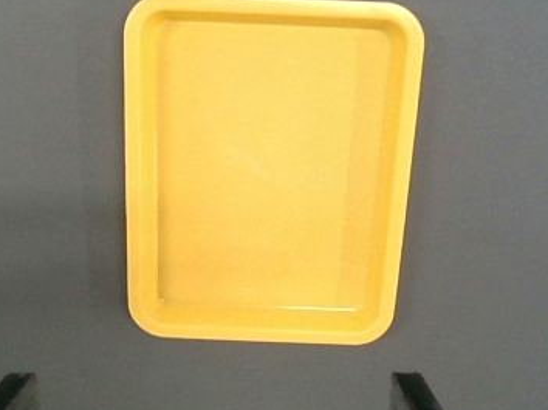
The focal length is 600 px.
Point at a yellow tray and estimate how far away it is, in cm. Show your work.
Position in the image: (271, 107)
Edges: (128, 163), (409, 175)
Apparent span = sqrt((409 - 128)**2 + (175 - 163)**2) = 281 px
Real span ~ 26.3 cm
Distance from the camera = focal length * real span / apparent span = 600 * 26.3 / 281 = 56.2 cm
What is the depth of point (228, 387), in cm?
65.2
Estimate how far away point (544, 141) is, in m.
0.574
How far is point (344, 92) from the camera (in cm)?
56.4
